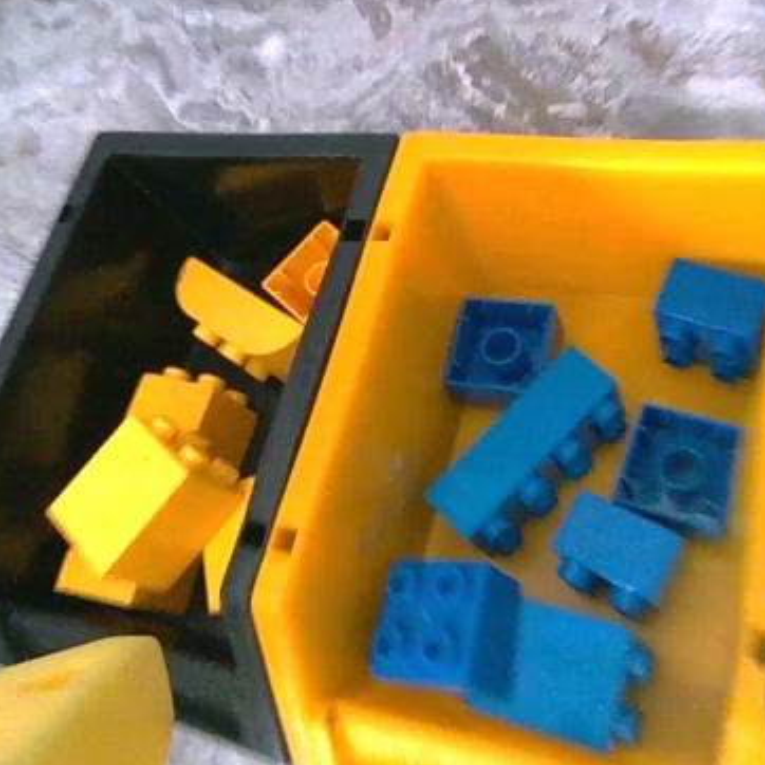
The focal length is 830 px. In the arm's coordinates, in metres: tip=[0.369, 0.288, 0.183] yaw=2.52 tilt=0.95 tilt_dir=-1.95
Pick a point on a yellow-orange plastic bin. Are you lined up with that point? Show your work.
Yellow-orange plastic bin: at (594, 159)
Going straight down, the gripper lands at: (636, 726)
Gap right in the image ≈ 0.011 m (as if seen from straight overhead; perspective puts the point's pixel left of the landing spot)
Gap up in the image ≈ 0.139 m
Image right, in the arm's axes = (cos(yaw), sin(yaw)) = (cos(2.52), sin(2.52)) = (-0.813, 0.582)
Image up, in the arm's axes = (-sin(yaw), cos(yaw)) = (-0.582, -0.813)
Move = gap right × image right + gap up × image up = 0.011 × (-0.813, 0.582) + 0.139 × (-0.582, -0.813) = (-0.090, -0.107) m
Goal = tip + move = (0.369, 0.288) + (-0.090, -0.107) = (0.279, 0.181) m
Distance to move = √((-0.090)² + (-0.107)²) = 0.140 m
Lined up (within 0.02 m)? 0.140 ≥ 0.02, so no
